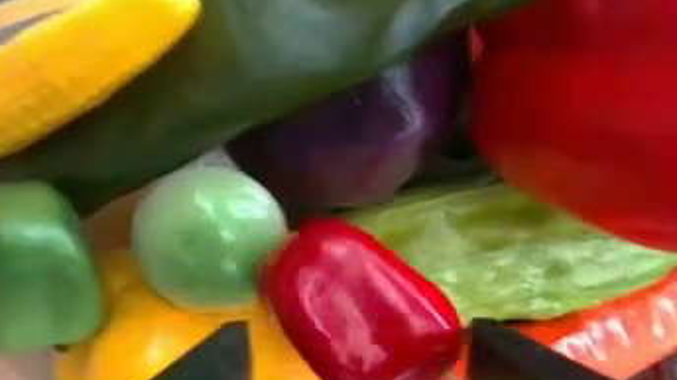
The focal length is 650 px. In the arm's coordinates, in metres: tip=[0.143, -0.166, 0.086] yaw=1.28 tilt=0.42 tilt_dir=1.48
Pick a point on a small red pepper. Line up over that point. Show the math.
Small red pepper: pixel (357, 314)
Where the gripper would land: (351, 348)
Offset right in the image ≈ 0.002 m
Offset up in the image ≈ 0.005 m
Image right, in the arm's axes = (cos(yaw), sin(yaw)) = (cos(1.28), sin(1.28)) = (0.287, 0.958)
Image up, in the arm's axes = (-sin(yaw), cos(yaw)) = (-0.958, 0.287)
Move = offset right × image right + offset up × image up = 0.002 × (0.287, 0.958) + 0.005 × (-0.958, 0.287) = (-0.004, 0.003) m
Goal = tip + move = (0.143, -0.166) + (-0.004, 0.003) = (0.139, -0.163) m
Length of the move = √((-0.004)² + 0.003²) = 0.005 m
Lined up already (within 0.02 m)? 0.005 < 0.02, so yes
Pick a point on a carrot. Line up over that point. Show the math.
Carrot: pixel (654, 314)
Where the gripper would land: (351, 348)
Offset right in the image ≈ 0.118 m
Offset up in the image ≈ -0.024 m (measured in the arm's xy plane; from this camera angle, the point appears above the landing spot)
Image right, in the arm's axes = (cos(yaw), sin(yaw)) = (cos(1.28), sin(1.28)) = (0.287, 0.958)
Image up, in the arm's axes = (-sin(yaw), cos(yaw)) = (-0.958, 0.287)
Move = offset right × image right + offset up × image up = 0.118 × (0.287, 0.958) + (-0.024) × (-0.958, 0.287) = (0.057, 0.106) m
Goal = tip + move = (0.143, -0.166) + (0.057, 0.106) = (0.200, -0.060) m
Length of the move = √(0.057² + 0.106²) = 0.120 m
Lined up already (within 0.02 m)? 0.120 ≥ 0.02, so no
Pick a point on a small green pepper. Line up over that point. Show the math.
Small green pepper: pixel (32, 262)
Where the gripper would land: (351, 348)
Offset right in the image ≈ -0.050 m
Offset up in the image ≈ 0.013 m
Image right, in the arm's axes = (cos(yaw), sin(yaw)) = (cos(1.28), sin(1.28)) = (0.287, 0.958)
Image up, in the arm's axes = (-sin(yaw), cos(yaw)) = (-0.958, 0.287)
Move = offset right × image right + offset up × image up = -0.050 × (0.287, 0.958) + 0.013 × (-0.958, 0.287) = (-0.027, -0.044) m
Goal = tip + move = (0.143, -0.166) + (-0.027, -0.044) = (0.116, -0.210) m
Length of the move = √((-0.027)² + (-0.044)²) = 0.052 m
Lined up already (within 0.02 m)? 0.052 ≥ 0.02, so no
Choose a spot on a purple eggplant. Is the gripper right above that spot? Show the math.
Purple eggplant: pixel (357, 136)
Where the gripper would land: (351, 348)
Offset right in the image ≈ 0.017 m
Offset up in the image ≈ 0.032 m
Image right, in the arm's axes = (cos(yaw), sin(yaw)) = (cos(1.28), sin(1.28)) = (0.287, 0.958)
Image up, in the arm's axes = (-sin(yaw), cos(yaw)) = (-0.958, 0.287)
Move = offset right × image right + offset up × image up = 0.017 × (0.287, 0.958) + 0.032 × (-0.958, 0.287) = (-0.026, 0.025) m
Goal = tip + move = (0.143, -0.166) + (-0.026, 0.025) = (0.117, -0.141) m
Length of the move = √((-0.026)² + 0.025²) = 0.036 m
Lined up (within 0.02 m)? 0.036 ≥ 0.02, so no
